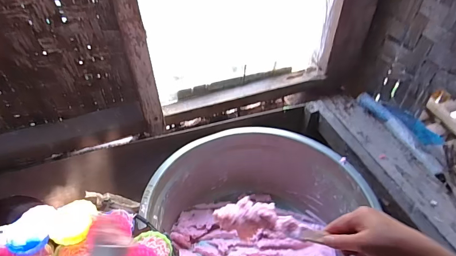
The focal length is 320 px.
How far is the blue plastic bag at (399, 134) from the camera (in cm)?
75.0
